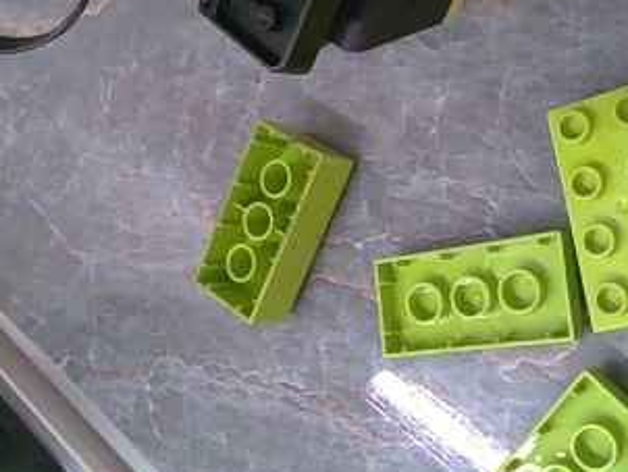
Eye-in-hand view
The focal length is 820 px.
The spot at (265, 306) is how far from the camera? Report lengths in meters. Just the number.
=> 0.282
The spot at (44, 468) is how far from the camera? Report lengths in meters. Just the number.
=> 0.370
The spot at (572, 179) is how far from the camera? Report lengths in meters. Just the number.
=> 0.217
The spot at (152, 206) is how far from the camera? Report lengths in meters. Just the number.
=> 0.345
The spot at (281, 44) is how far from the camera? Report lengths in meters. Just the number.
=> 0.188
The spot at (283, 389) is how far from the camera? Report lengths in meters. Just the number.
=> 0.300
